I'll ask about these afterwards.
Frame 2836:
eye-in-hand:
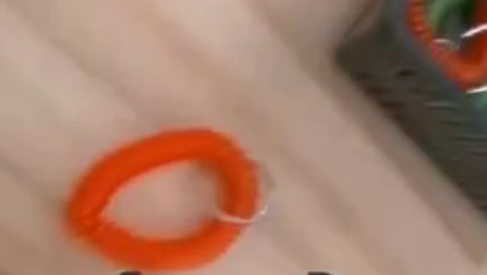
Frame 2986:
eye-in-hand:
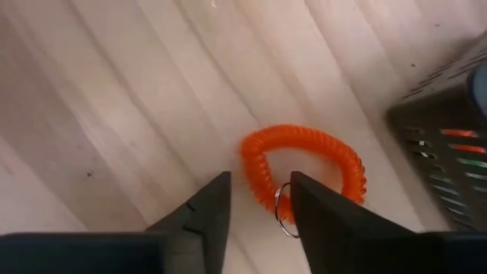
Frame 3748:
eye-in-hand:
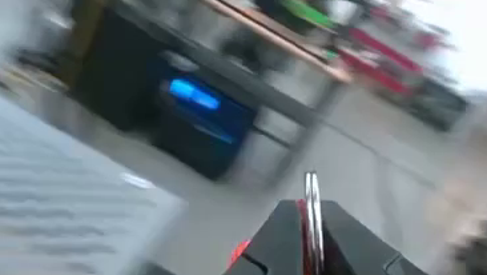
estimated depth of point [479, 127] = 424.0 cm
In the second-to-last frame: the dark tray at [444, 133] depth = 9.4 cm
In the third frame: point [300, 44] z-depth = 261.5 cm
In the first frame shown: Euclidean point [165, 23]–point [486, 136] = 9.9 cm
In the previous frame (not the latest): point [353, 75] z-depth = 12.4 cm
